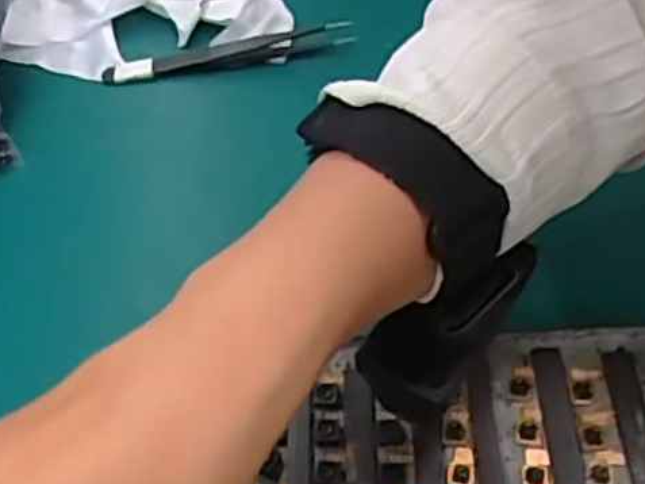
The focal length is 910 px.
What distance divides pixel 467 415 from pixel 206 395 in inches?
5.09

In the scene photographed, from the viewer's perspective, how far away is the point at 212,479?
229 mm

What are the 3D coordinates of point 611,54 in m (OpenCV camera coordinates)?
(0.087, -0.056, 0.267)

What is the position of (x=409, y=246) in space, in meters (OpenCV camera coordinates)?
(0.024, 0.001, 0.253)

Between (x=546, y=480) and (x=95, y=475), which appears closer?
(x=95, y=475)

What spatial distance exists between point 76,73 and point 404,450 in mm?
267

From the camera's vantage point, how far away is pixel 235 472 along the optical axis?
23.1cm

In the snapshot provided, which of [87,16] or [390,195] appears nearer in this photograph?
[390,195]

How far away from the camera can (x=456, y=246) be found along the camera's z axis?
0.26 meters

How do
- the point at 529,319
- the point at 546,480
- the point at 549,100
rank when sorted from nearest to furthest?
the point at 549,100 → the point at 546,480 → the point at 529,319

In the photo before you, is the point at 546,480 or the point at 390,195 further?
the point at 546,480

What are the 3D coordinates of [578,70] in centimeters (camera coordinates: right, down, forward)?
(7.6, -5.1, 26.6)

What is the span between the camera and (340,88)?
0.27 metres

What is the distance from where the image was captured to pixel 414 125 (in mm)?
255

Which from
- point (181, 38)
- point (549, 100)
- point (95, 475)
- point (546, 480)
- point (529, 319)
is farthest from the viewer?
point (181, 38)

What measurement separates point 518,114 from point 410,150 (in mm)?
35

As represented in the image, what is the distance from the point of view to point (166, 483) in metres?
0.23

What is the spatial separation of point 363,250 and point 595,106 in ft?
0.29

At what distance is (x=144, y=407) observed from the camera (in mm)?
228

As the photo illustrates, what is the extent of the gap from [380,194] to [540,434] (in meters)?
0.12

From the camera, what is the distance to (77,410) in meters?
0.23

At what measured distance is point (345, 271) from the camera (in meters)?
0.24

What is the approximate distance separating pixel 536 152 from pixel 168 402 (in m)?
0.12
